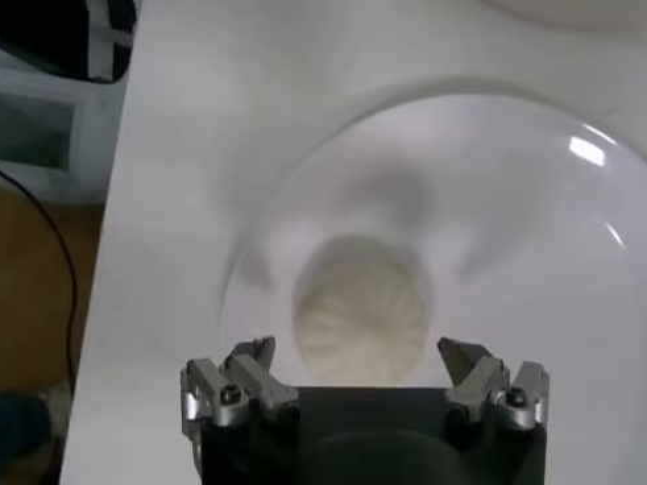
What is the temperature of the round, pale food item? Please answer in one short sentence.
Its temperature cannot be determined from the photo.
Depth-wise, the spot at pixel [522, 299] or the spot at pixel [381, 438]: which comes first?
The spot at pixel [381, 438].
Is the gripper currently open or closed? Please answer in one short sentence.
The gripper is open.
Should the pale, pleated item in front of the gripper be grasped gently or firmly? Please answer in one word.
Gently
